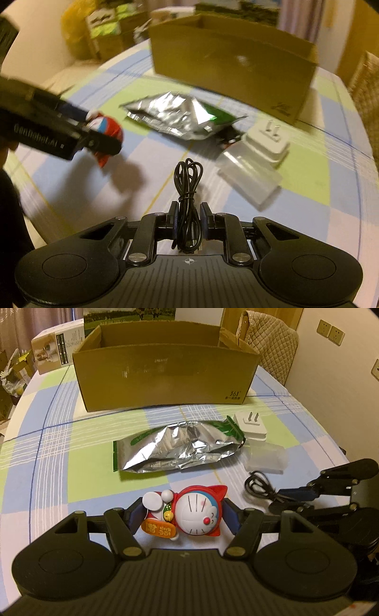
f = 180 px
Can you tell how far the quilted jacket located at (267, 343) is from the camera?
approximately 0.68 m
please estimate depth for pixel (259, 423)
approximately 0.30 m
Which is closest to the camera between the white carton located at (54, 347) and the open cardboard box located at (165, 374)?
the open cardboard box
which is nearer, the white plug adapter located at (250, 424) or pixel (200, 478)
pixel (200, 478)
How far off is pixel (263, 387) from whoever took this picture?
approximately 0.45 m
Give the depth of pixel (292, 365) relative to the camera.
approximately 0.83 m
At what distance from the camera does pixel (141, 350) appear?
approximately 0.23 m
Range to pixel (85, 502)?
approximately 0.21 m
